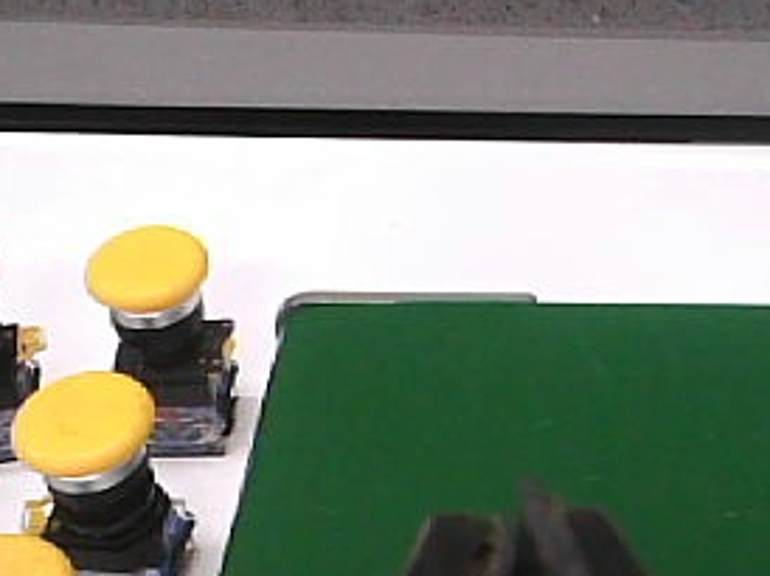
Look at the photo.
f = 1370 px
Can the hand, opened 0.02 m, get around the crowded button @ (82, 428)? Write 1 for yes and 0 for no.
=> 0
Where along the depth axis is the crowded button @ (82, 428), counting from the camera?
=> Roughly 37.9 cm
